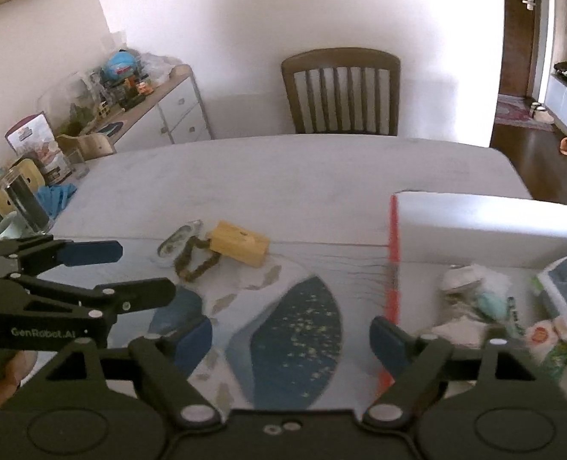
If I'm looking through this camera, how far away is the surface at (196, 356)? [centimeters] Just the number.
10.7
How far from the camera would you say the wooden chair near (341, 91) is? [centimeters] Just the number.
117.5
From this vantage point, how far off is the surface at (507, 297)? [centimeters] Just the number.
29.0
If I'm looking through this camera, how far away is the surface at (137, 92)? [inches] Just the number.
41.7
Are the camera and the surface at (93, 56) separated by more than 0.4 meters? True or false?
true
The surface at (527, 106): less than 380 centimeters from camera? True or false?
true
